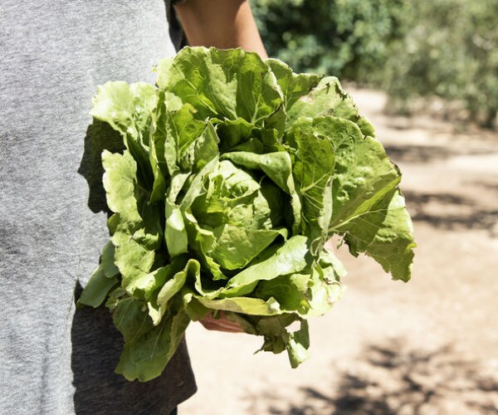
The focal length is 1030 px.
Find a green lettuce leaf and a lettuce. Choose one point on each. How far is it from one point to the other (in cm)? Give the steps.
Green lettuce leaf: at (223, 84), depth: about 103.4 cm
Lettuce: at (236, 202), depth: about 100.4 cm
Offset across the image: about 12.0 cm
Depth offset = 103.4 - 100.4 = 3.0 cm
Total distance = sqrt(offset across the image^2 + depth offset^2) = sqrt(12.0^2 + 3.0^2) = 12.4 cm
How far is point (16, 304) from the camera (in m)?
1.005
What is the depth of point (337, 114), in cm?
103.3
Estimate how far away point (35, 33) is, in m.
1.011
